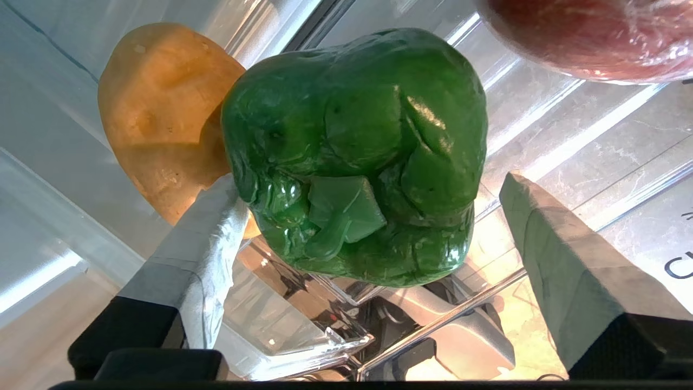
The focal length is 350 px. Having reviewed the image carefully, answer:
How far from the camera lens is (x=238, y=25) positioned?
203mm

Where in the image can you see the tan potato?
(157, 114)

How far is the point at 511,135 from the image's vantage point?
3.166 feet

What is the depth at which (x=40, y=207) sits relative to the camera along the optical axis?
0.176 meters

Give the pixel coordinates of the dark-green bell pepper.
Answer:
(354,152)

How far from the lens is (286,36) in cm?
20.9

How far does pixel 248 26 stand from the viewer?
0.204m

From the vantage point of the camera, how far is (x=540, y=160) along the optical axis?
983mm

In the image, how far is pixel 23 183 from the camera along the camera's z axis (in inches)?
6.60
